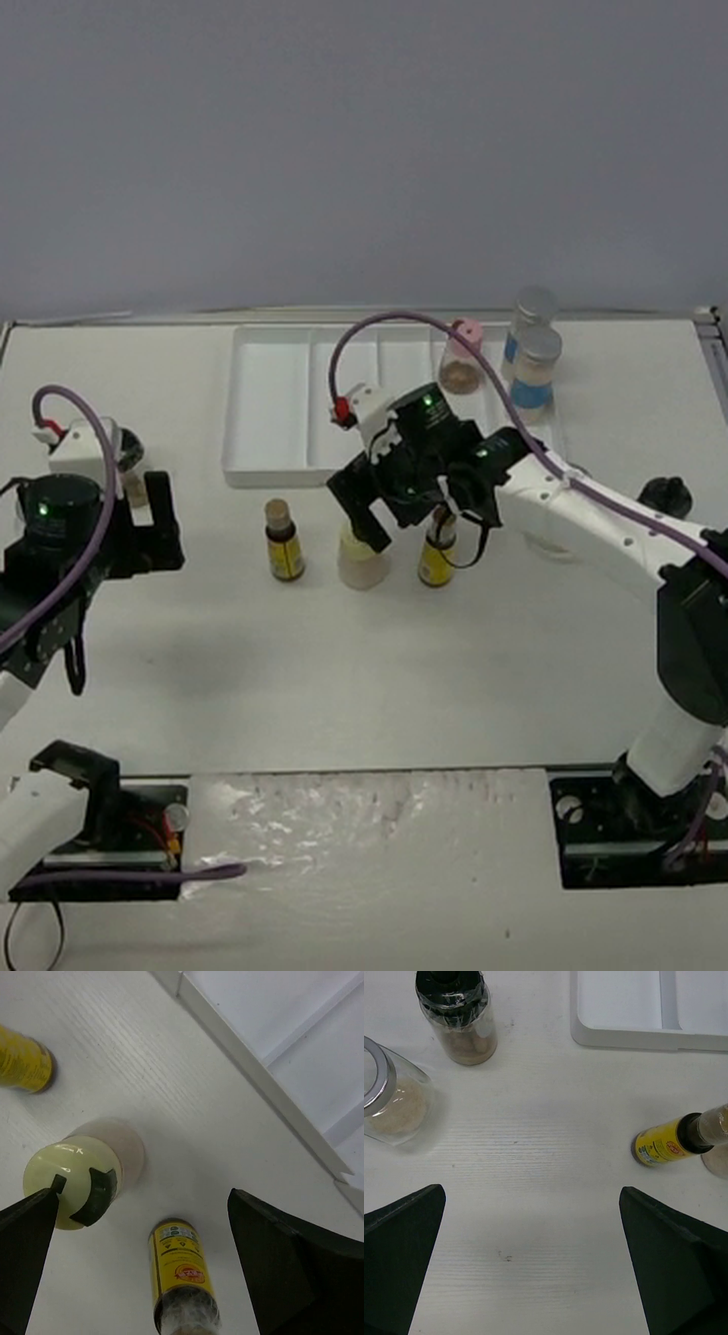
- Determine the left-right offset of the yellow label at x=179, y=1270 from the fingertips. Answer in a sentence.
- That's 0.024 m to the right.
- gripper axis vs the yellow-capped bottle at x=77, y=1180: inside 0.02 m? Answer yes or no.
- No
